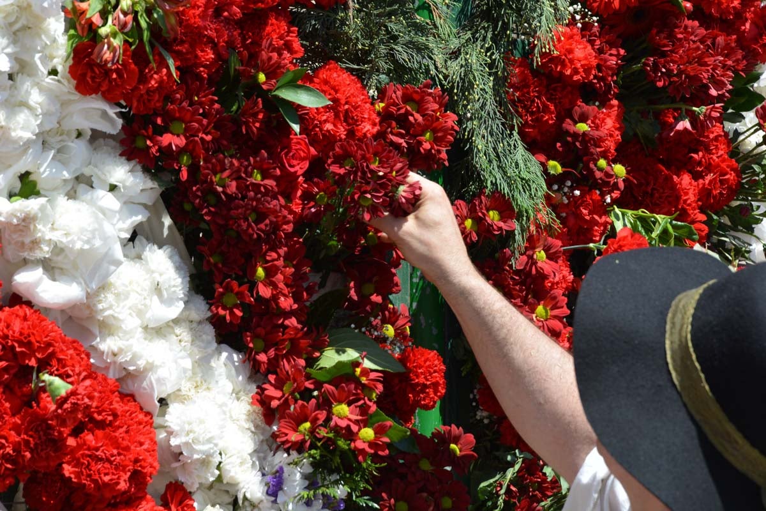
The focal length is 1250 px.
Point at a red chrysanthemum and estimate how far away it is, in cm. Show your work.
Pixel: (299, 425)
Opposite edges: (282, 446), (318, 404)
Apparent size = sqrt((318 - 282)^2 + (446 - 404)^2) = 55 px
Real size ≈ 4.7 cm
Distance from the camera = focal length * real size / apparent size = 1250 * 4.7 / 55 = 106.8 cm
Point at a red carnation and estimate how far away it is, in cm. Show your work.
Pixel: (340, 111)
Opposite edges: (325, 156), (339, 66)
Apparent size = sqrt((339 - 325)^2 + (156 - 66)^2) = 91 px
Real size ≈ 8.0 cm
Distance from the camera = focal length * real size / apparent size = 1250 * 8.0 / 91 = 109.9 cm
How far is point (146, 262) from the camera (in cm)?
101.0
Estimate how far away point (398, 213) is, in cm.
106.7
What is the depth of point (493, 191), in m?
1.223
